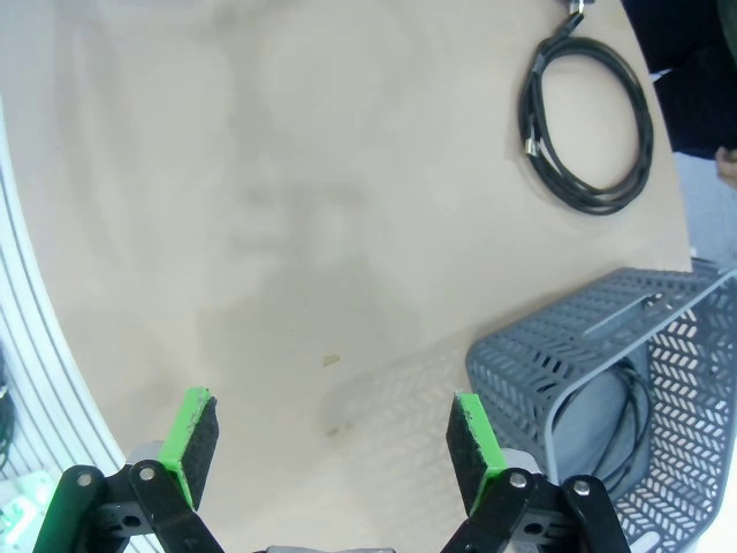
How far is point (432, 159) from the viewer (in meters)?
0.297

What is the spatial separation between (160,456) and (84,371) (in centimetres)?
24.1

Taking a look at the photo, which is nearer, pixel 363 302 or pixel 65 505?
pixel 65 505

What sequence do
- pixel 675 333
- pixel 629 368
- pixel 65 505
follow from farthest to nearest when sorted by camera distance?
pixel 629 368 > pixel 675 333 > pixel 65 505

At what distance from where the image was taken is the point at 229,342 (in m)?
0.285

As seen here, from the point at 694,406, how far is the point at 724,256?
197.9 cm

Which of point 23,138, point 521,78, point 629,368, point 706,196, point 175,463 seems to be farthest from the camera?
point 706,196

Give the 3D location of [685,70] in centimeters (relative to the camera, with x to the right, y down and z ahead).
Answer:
(55.8, -37.9, 51.0)

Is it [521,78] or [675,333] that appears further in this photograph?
[675,333]

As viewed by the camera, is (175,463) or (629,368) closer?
(175,463)

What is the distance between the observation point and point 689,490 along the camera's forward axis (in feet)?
1.090

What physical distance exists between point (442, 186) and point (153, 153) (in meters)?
0.210

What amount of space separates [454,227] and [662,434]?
347mm

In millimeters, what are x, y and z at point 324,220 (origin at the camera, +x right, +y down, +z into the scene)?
(-31, -45, 287)

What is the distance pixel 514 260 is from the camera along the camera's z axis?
0.323 meters

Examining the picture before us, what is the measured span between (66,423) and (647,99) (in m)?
0.619

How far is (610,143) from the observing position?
33.0cm

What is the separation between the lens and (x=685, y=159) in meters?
1.445

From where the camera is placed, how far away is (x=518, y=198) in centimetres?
31.6

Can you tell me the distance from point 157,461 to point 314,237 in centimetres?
21.7

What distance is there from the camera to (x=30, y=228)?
0.239 m

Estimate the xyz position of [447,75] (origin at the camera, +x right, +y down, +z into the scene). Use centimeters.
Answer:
(6.0, -16.2, 29.0)

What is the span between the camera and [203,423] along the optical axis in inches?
4.43
